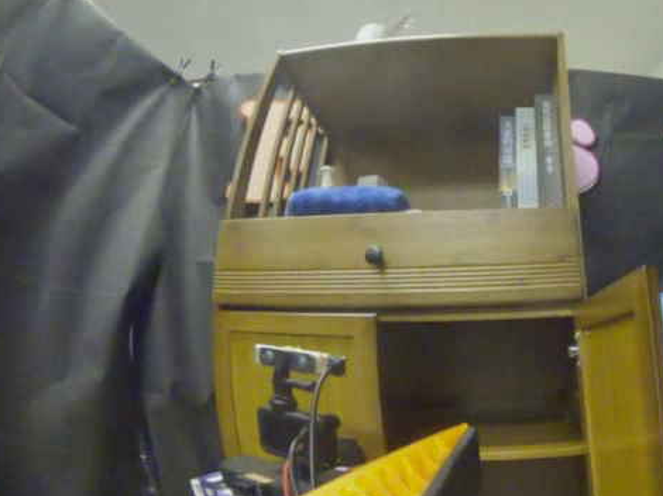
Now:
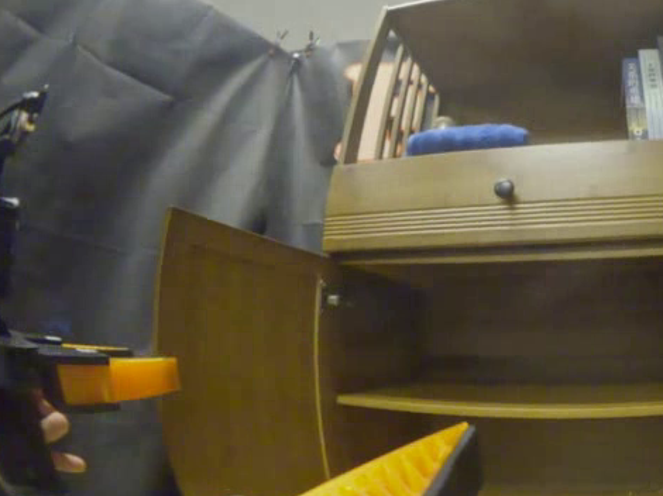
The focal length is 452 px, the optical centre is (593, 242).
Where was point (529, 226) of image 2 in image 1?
[397, 290]
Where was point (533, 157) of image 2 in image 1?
[404, 222]
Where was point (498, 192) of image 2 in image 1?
[369, 258]
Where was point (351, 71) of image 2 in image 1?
[246, 107]
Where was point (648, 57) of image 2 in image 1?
[524, 115]
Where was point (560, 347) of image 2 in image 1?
[438, 391]
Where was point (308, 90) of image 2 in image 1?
[204, 123]
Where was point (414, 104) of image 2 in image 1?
[302, 145]
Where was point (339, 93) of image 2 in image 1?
[233, 129]
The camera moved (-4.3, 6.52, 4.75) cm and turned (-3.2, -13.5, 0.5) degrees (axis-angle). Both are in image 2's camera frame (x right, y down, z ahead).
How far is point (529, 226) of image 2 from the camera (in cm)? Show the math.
Same point in image 1: (397, 290)
Lens distortion: too large to triangulate
Estimated depth: about 55.8 cm
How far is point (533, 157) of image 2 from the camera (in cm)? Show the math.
Same point in image 1: (404, 222)
Lens distortion: too large to triangulate
Estimated depth: about 58.9 cm
